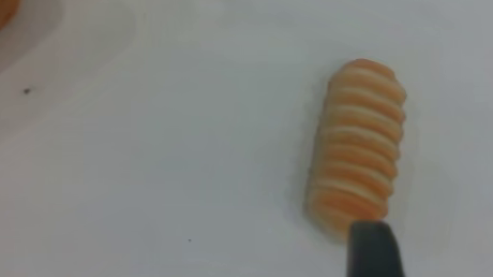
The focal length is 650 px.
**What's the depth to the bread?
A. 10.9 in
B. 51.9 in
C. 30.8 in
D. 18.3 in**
D.

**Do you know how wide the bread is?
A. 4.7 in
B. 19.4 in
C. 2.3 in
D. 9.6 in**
C.

